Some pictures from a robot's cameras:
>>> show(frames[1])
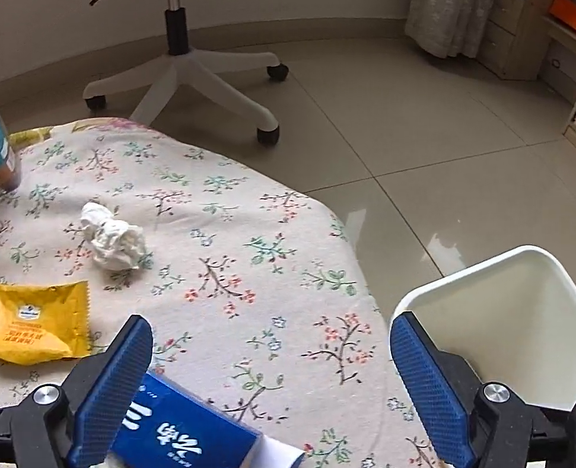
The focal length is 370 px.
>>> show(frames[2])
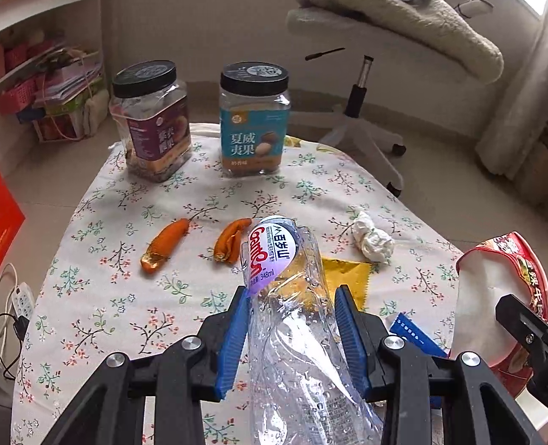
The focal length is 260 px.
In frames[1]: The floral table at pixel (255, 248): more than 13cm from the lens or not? yep
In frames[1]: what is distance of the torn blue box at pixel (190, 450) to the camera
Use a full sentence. Along the camera's viewing axis, the torn blue box at pixel (190, 450) is 17.2cm out.
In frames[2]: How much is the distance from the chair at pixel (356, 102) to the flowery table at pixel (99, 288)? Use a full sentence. Measured point to point, the chair at pixel (356, 102) and the flowery table at pixel (99, 288) are 86.8cm apart.
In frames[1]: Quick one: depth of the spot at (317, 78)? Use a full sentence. Relative to the camera, the spot at (317, 78) sits at a depth of 103.8cm.
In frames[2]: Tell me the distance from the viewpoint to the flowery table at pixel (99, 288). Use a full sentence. The flowery table at pixel (99, 288) is at a depth of 25.6cm.
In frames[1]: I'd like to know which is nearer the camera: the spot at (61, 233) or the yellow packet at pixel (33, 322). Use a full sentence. Measured from the camera, the closer of the spot at (61, 233) and the yellow packet at pixel (33, 322) is the yellow packet at pixel (33, 322).
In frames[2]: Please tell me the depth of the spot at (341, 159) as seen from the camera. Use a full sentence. The distance from the camera to the spot at (341, 159) is 46.1cm.
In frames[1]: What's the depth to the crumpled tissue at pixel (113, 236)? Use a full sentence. From the lens, the crumpled tissue at pixel (113, 236) is about 27.1cm away.
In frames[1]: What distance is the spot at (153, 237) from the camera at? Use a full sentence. From where the picture was taken, the spot at (153, 237) is about 31.1cm away.
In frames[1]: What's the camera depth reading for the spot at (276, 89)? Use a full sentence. From the lens, the spot at (276, 89) is about 97.8cm away.
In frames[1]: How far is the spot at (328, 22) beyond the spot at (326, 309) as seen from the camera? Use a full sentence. Depth-wise, the spot at (328, 22) exceeds the spot at (326, 309) by 93.8cm.
